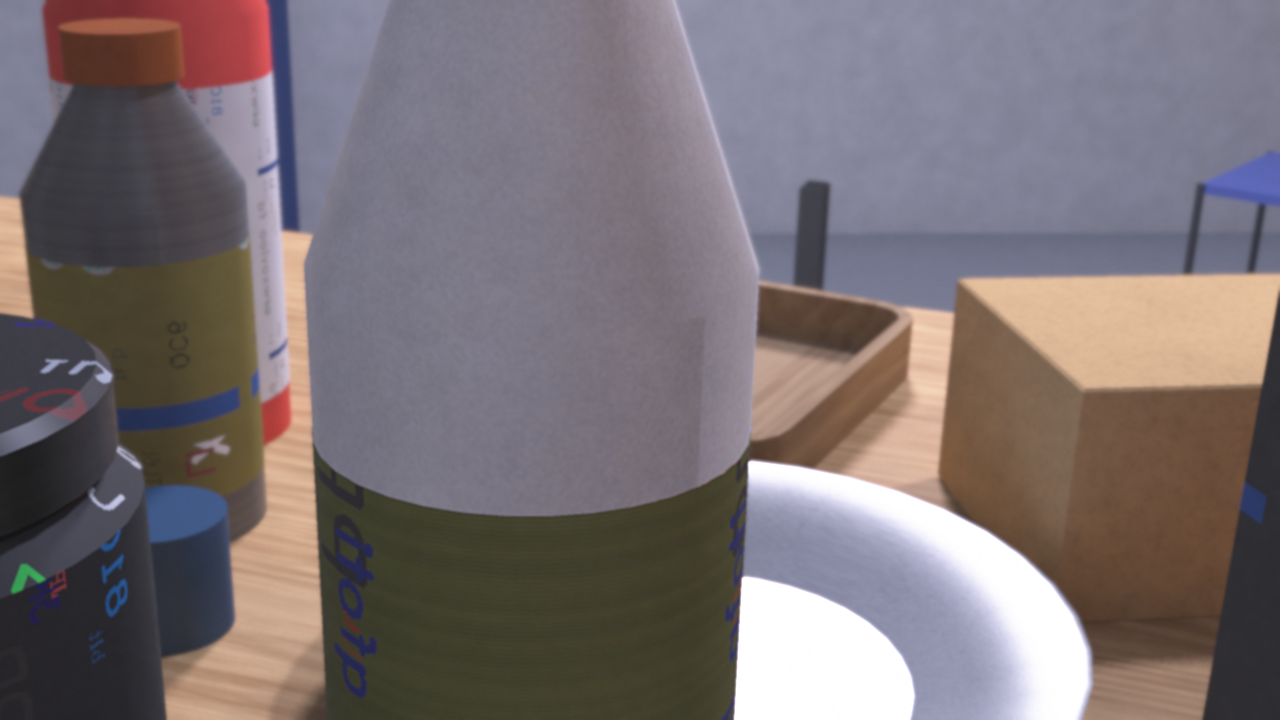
[request] How far off is the bottle located at [152, 260] from point [1226, 214], in m?
[reply] 3.959m
[request] If you stretched a string from point [952, 378] straight to point [793, 529], how long would it be, in m?
[reply] 0.084m
[request] which one closer to camera, point [1226, 214] or the bottle located at [152, 260]?
[reply] the bottle located at [152, 260]
[request] distance point [892, 615] and point [310, 585]
Report lengths in m.
[reply] 0.152m
[request] Quick one: depth of point [488, 257], in m?
[reply] 0.171m
[request] Pick the farther one: point [952, 378] or point [310, 585].
[reply] point [952, 378]
[request] How far away does point [143, 229] sit from the point where this was shot, in m?
[reply] 0.378m
[request] From where this photo was taken, how far away is point [892, 615], in m?
[reply] 0.377m
